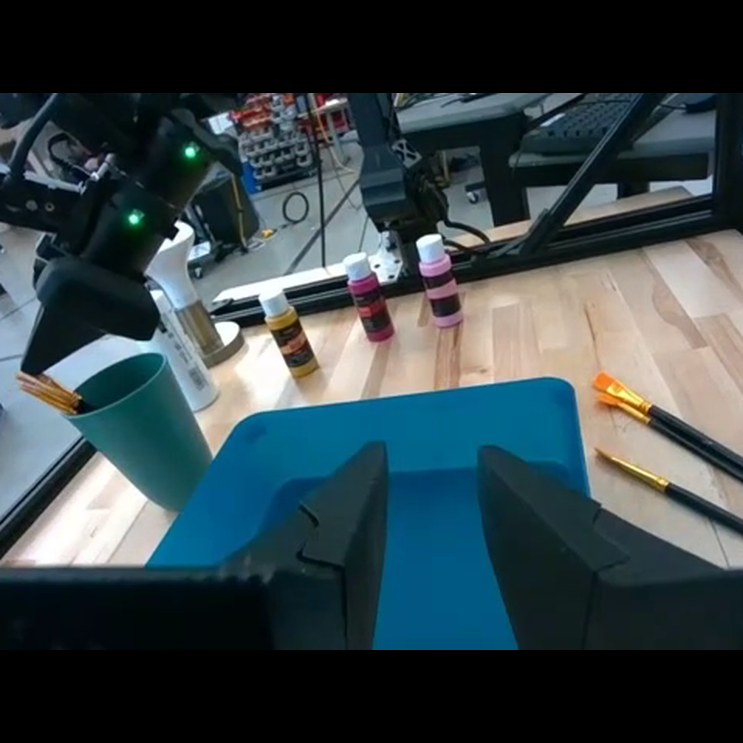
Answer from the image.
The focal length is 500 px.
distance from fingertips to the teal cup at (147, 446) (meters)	0.34
